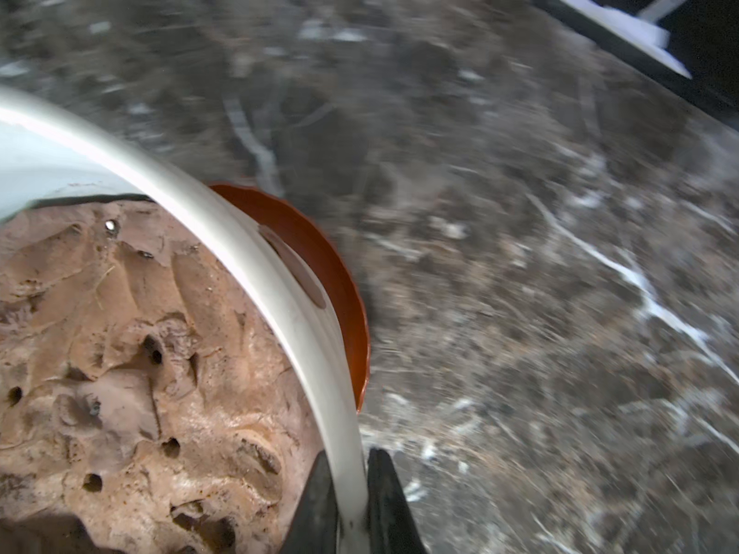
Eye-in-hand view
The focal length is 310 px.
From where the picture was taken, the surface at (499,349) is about 25.5 centimetres away.
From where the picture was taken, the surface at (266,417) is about 11.7 centimetres away.
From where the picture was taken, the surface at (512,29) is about 25.2 centimetres away.
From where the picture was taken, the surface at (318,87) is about 23.8 centimetres away.
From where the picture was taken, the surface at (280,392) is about 11.4 centimetres away.
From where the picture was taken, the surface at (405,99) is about 24.5 centimetres away.
